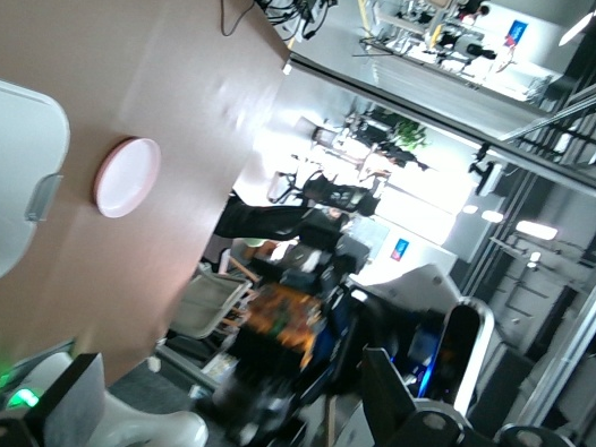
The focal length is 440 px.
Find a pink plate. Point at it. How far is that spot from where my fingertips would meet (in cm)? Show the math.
Where the fingertips would meet: at (235, 360), depth ~ 16.4 cm
Pink plate: at (126, 177), depth ~ 94.0 cm
Forward = object depth - fingertip depth = 94.0 - 16.4 = 77.6 cm
Right of the fingertips ~ -28.3 cm
Down from the fingertips ~ -10.1 cm
Distance = sqrt(forward**2 + right**2 + down**2) = sqrt(77.6**2 + (-28.3)**2 + (-10.1)**2) = 83.2 cm
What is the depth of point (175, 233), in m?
1.33
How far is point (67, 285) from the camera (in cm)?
94.1
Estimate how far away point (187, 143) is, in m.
1.14
